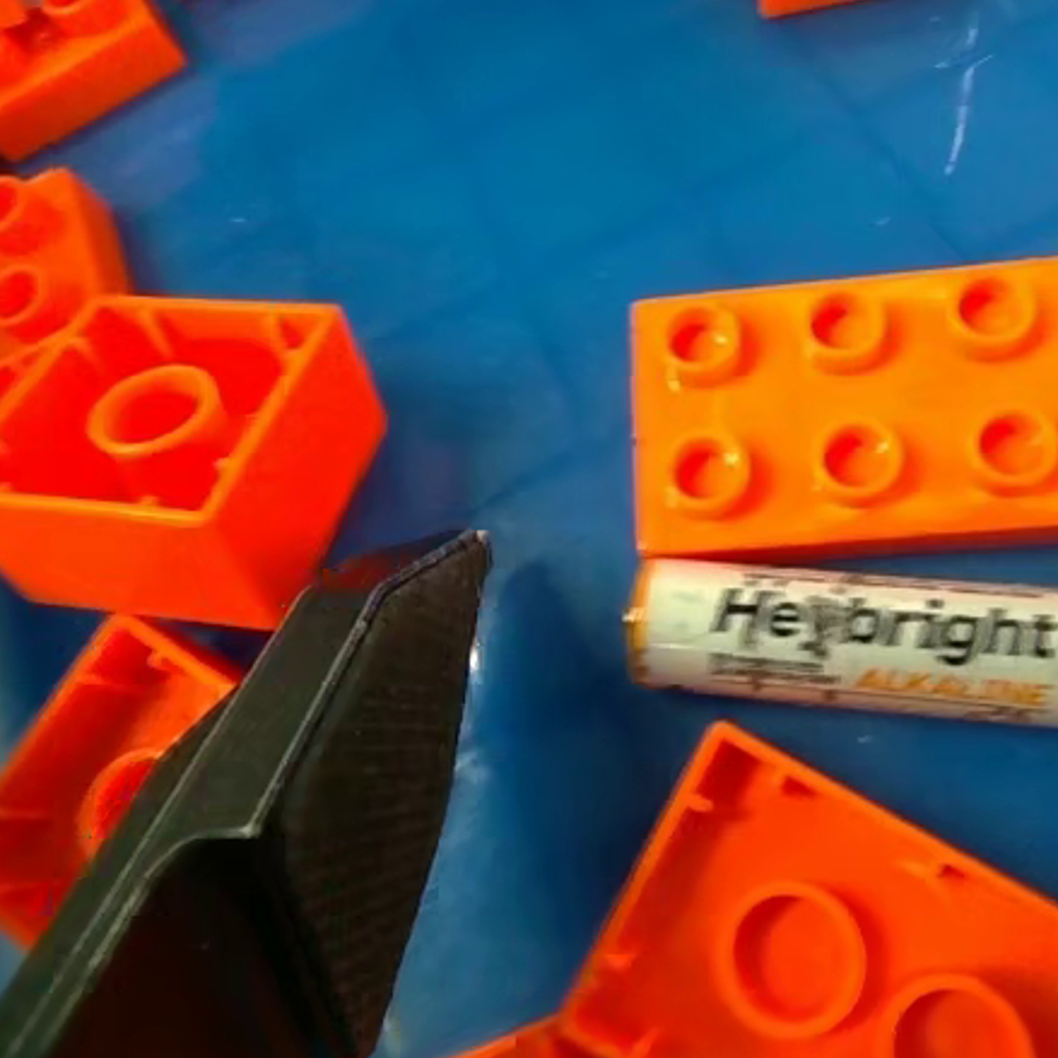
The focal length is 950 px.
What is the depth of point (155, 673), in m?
0.10
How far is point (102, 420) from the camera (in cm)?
9.9
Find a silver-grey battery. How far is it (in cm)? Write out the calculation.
Location: (1011, 654)
Edges: (872, 706), (884, 576)
Size in pixels = sqrt((884 - 872)^2 + (706 - 576)^2) = 131 px
True size ≈ 1.3 cm
Depth = focal length * true size / size in pixels = 950 * 1.3 / 131 = 9.4 cm
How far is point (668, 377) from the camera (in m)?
0.11
